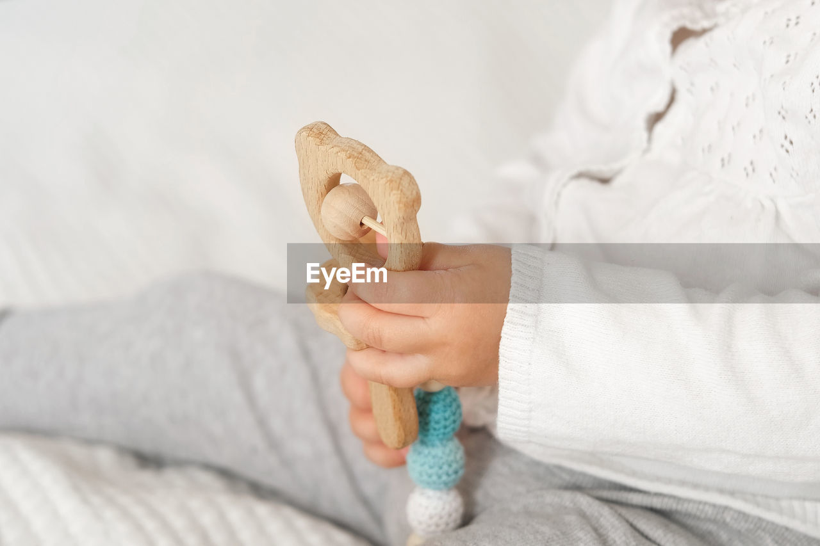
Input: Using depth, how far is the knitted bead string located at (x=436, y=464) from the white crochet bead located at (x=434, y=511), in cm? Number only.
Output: 1.9
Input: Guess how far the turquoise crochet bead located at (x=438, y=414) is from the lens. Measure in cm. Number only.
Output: 39.0
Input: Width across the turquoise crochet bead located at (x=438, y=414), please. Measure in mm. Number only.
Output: 20
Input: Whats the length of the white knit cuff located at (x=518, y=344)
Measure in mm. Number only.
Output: 63
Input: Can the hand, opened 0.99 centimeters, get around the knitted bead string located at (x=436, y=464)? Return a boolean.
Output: False
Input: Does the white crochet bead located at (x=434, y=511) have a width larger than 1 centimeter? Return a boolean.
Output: True
